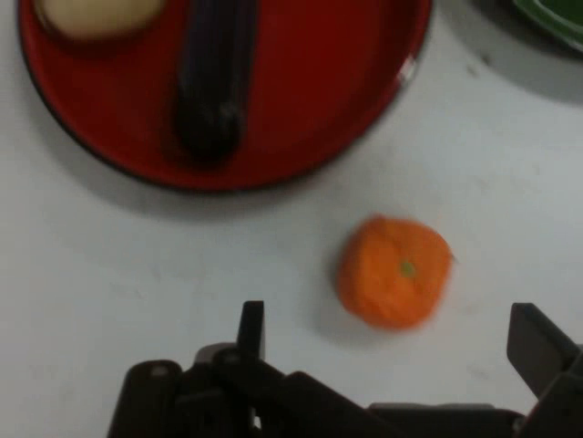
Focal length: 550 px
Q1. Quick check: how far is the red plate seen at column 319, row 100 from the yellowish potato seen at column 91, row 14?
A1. 13.9 cm.

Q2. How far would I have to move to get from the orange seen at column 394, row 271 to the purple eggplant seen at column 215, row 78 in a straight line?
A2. 14.3 cm.

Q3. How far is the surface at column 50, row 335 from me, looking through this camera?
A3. 32.6 cm.

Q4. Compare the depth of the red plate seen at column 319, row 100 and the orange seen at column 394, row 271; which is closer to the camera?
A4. The orange.

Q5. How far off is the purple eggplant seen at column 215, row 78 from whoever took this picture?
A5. 30.6 cm.

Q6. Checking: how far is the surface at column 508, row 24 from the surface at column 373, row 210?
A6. 14.2 cm.

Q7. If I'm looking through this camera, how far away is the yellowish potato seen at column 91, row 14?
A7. 31.6 cm.

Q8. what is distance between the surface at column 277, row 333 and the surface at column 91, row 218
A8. 13.2 cm.

